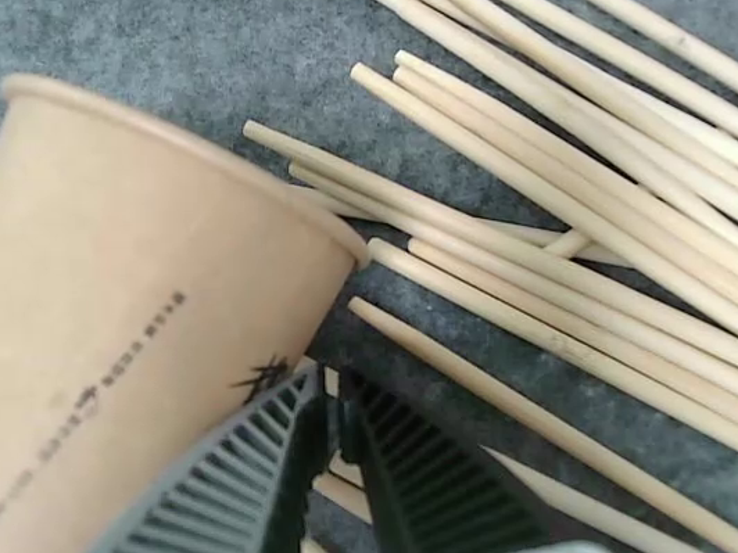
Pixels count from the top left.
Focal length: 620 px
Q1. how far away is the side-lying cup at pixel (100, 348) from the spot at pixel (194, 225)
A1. 2.4 cm

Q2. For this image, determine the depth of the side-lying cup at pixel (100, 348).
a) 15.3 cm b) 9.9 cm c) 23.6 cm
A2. b

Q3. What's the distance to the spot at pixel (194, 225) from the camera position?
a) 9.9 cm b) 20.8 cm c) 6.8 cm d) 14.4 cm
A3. a

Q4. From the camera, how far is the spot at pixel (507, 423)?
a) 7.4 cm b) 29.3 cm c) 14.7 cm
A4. c

